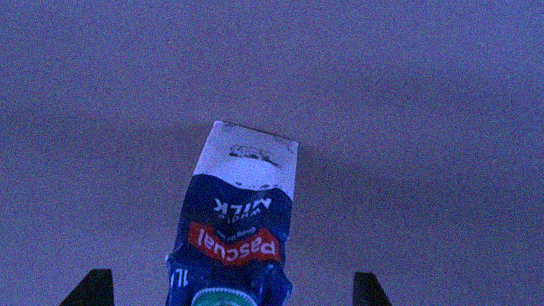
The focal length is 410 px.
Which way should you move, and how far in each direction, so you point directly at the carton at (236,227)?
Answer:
0.3 centimeters left / 0.2 centimeters up
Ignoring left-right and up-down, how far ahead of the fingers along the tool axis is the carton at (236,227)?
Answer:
5.8 centimeters
